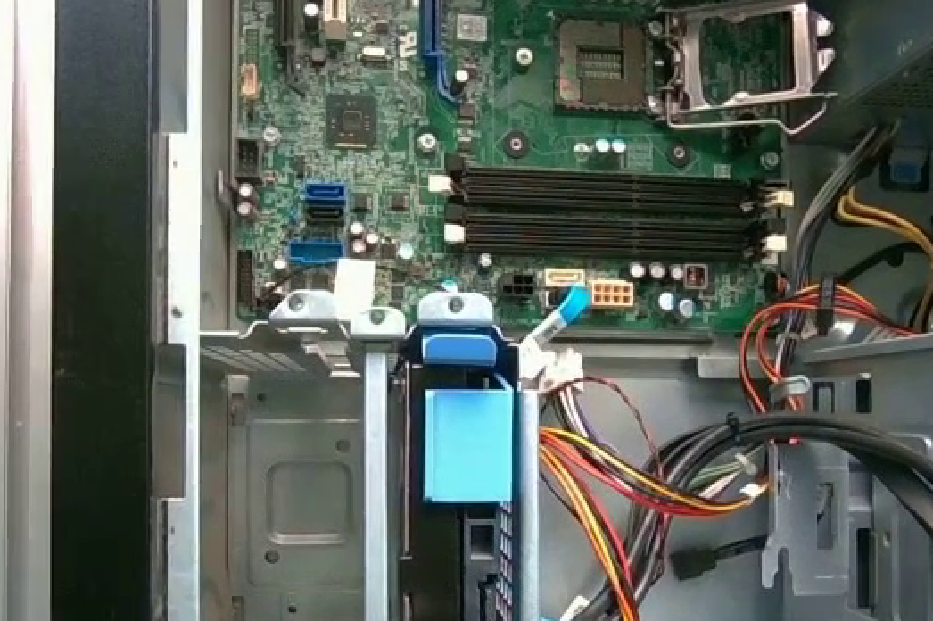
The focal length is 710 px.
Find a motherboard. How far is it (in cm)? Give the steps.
Location: (446, 127)
Endpoints: (234, 151), (780, 151)
Span in pixels = 780 - 234 = 546 px
Actual span ~ 24.7 cm
Depth = focal length * actual span / span in pixels = 710 * 24.7 / 546 = 32.1 cm
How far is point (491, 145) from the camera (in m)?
0.312
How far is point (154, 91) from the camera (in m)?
0.144
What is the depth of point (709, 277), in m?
0.324
